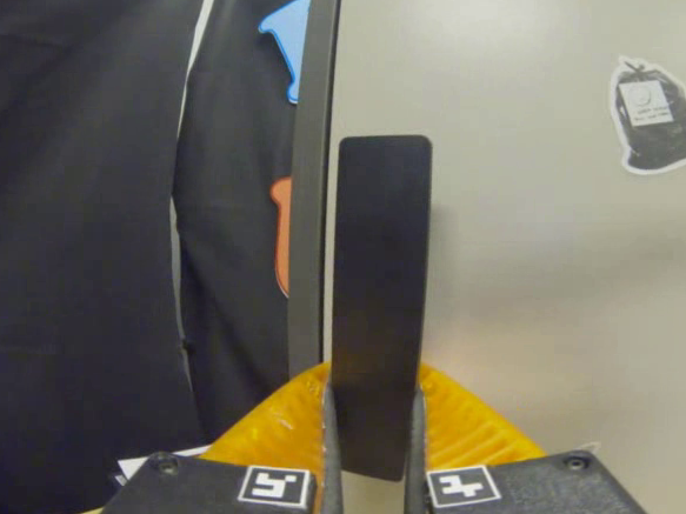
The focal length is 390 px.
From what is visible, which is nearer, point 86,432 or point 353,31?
point 353,31

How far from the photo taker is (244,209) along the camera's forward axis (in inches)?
23.35

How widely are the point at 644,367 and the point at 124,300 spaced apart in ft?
2.05

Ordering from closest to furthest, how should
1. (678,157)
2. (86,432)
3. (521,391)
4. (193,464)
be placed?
(193,464), (678,157), (521,391), (86,432)

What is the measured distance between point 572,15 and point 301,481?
20.1 centimetres

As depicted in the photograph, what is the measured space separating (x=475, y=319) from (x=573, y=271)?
0.144 feet

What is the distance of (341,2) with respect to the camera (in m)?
0.15

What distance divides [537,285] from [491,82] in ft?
0.30

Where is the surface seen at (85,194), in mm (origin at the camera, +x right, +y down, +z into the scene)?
(-390, -94, 465)

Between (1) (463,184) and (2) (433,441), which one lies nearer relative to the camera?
(2) (433,441)

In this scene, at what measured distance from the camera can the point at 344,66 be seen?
15.3cm

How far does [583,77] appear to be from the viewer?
10.9cm

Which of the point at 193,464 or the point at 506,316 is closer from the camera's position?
the point at 193,464

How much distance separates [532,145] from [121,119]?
0.61 m

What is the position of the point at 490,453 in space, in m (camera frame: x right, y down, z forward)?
(0.035, 0.057, 0.077)

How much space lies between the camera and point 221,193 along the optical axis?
0.59m

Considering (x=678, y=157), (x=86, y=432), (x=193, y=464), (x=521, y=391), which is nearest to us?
(x=193, y=464)

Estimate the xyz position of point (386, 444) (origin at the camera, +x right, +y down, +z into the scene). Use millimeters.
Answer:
(14, 77, 121)

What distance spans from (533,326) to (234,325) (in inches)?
21.92

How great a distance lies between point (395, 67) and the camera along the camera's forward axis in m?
0.14

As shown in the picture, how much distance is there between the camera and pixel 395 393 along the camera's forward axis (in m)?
0.12

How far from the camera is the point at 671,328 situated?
105mm

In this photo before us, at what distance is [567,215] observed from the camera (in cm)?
12.1
